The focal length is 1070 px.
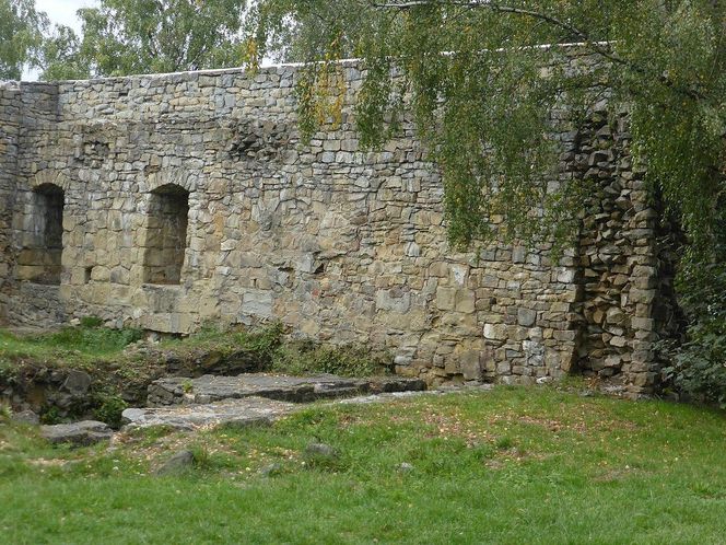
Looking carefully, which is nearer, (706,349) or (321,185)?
(706,349)

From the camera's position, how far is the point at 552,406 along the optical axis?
11250 mm

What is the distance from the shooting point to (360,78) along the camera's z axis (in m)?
14.3

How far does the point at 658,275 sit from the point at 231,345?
5862 mm

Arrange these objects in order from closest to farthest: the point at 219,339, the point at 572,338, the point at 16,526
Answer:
the point at 16,526, the point at 572,338, the point at 219,339

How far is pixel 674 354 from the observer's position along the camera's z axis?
1209 cm

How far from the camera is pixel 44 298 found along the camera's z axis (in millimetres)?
17844

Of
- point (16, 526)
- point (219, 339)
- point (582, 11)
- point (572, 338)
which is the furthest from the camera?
point (219, 339)

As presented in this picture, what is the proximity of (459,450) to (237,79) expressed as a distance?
805cm

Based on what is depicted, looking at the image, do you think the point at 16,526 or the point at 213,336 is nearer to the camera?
the point at 16,526

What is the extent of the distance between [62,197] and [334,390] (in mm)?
8379

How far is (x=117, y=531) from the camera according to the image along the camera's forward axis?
21.2 ft

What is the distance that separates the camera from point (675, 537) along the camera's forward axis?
6930mm

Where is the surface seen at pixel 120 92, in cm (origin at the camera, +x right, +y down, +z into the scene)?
(-382, -284, 1692)

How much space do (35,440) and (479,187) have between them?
4842 mm

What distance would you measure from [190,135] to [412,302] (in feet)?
14.8

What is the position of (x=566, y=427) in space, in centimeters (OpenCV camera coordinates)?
(196, 149, 1030)

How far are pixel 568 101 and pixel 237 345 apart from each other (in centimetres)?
614

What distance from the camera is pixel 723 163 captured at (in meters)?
10.7

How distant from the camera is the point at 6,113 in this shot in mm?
17953

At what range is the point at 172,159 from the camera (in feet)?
53.0

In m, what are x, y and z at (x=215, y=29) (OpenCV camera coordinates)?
(-4.19, -6.93, 30.53)
